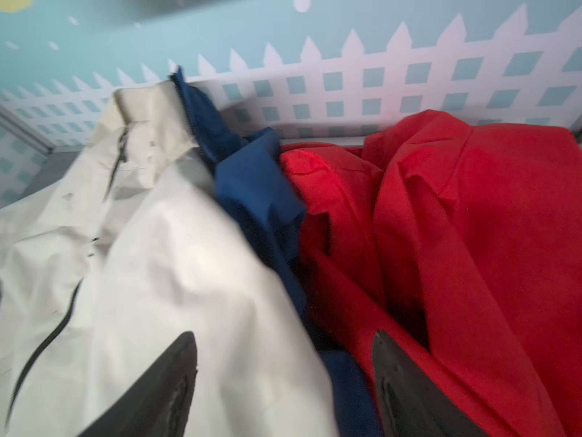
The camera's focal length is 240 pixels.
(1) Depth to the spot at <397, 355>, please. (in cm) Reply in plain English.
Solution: Along the camera's viewing axis, the spot at <397, 355> is 8.0 centimeters out.
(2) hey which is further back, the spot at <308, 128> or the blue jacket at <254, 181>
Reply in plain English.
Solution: Of the spot at <308, 128> and the blue jacket at <254, 181>, the one with the larger depth is the spot at <308, 128>.
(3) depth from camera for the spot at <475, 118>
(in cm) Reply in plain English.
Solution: Seen from the camera, the spot at <475, 118> lies at a depth of 40.5 centimeters.
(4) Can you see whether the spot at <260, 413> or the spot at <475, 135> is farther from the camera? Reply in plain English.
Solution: Of the spot at <260, 413> and the spot at <475, 135>, the one with the larger depth is the spot at <475, 135>.
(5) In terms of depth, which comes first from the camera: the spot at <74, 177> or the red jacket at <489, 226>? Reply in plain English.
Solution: Of the spot at <74, 177> and the red jacket at <489, 226>, the one in front from the camera's view is the red jacket at <489, 226>.
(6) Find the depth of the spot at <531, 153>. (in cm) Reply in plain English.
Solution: As far as I can tell, the spot at <531, 153> is 15.5 centimeters from the camera.
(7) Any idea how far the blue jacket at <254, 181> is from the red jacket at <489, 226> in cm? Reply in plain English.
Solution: The distance of the blue jacket at <254, 181> from the red jacket at <489, 226> is about 15.7 centimeters.
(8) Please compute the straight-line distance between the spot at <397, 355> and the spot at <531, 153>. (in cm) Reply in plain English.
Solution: The actual distance between the spot at <397, 355> and the spot at <531, 153> is close to 15.9 centimeters.
